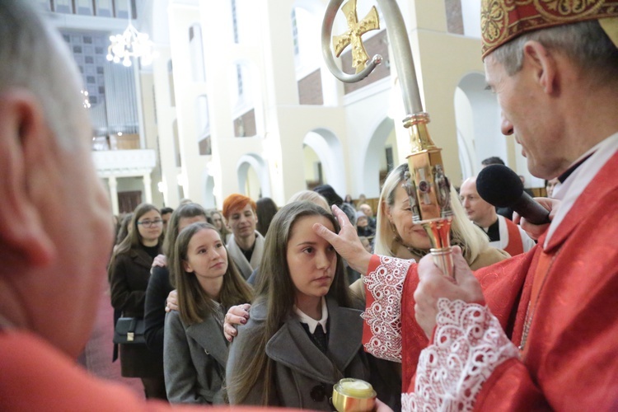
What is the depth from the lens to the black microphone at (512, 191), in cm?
128.2
